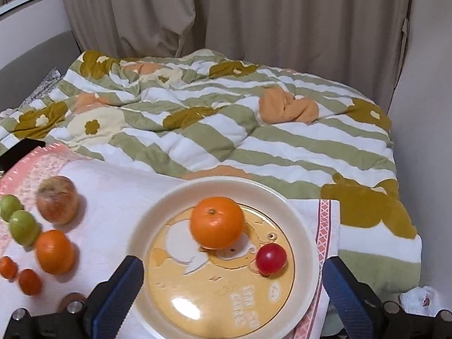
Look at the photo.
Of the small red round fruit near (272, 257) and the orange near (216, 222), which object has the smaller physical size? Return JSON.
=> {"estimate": "small red round fruit"}
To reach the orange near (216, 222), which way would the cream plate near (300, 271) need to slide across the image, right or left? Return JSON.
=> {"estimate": "left"}
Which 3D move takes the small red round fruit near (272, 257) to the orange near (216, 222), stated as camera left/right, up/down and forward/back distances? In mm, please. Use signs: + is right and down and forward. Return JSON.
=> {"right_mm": -55, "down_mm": -35, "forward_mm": 5}
